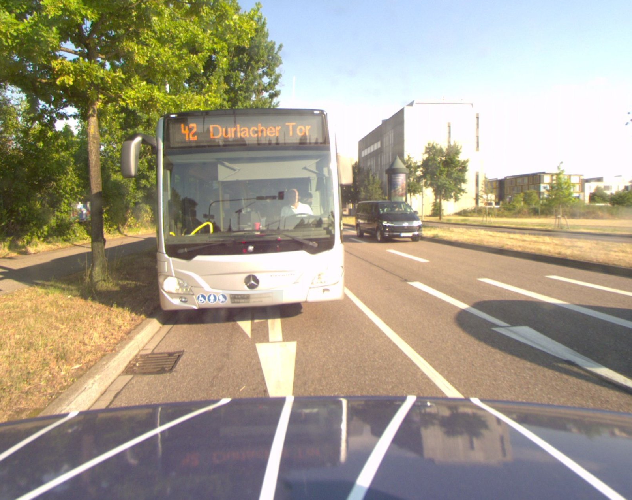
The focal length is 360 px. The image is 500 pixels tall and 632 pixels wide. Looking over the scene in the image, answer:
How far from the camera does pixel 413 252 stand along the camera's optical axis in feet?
45.0

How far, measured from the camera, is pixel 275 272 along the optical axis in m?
4.51

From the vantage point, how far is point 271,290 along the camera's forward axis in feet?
15.0

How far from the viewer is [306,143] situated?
472 cm

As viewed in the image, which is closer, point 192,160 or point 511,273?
point 192,160

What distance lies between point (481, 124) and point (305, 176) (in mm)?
86098

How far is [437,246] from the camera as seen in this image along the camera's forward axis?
15.6 meters

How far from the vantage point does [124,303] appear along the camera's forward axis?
5.87m

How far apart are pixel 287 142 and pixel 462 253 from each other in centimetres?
1031

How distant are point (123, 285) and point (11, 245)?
669 cm

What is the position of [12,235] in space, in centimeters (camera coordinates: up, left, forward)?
(48, 1010, 1120)

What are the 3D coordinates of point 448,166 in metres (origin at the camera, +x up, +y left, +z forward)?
(11.20, -17.30, 48.20)

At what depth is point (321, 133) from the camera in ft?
15.0

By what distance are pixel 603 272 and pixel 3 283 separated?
13133 mm

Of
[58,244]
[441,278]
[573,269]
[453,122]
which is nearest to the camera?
[441,278]

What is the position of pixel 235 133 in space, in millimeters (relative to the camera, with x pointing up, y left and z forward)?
(1529, 1071, 4525)

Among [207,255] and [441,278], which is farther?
[441,278]

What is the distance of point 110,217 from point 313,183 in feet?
54.8

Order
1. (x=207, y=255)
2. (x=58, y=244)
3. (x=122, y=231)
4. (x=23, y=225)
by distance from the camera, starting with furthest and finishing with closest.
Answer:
(x=122, y=231) → (x=58, y=244) → (x=23, y=225) → (x=207, y=255)

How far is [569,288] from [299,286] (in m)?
5.98

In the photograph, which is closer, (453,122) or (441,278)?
(441,278)

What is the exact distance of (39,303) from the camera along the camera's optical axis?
5802mm

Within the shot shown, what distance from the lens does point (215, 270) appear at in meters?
4.44
